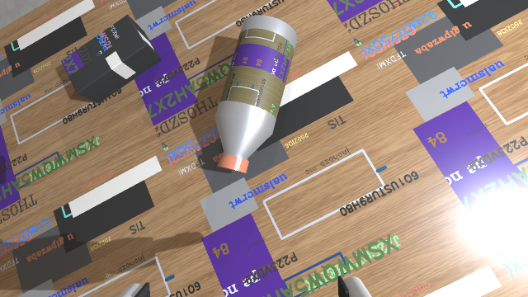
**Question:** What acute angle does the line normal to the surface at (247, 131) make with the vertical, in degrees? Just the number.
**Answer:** 39

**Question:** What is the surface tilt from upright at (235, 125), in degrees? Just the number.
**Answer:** 60

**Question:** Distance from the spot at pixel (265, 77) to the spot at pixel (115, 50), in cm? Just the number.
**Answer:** 19.1

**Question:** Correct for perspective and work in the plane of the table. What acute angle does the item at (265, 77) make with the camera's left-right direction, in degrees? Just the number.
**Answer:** 75

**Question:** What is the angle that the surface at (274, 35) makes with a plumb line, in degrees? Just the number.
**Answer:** 64

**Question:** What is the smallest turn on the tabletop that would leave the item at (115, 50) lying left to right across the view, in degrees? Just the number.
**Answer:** 33

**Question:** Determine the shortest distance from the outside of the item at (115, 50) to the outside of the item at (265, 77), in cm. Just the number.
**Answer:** 10.6

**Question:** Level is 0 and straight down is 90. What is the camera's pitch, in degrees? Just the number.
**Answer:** 76

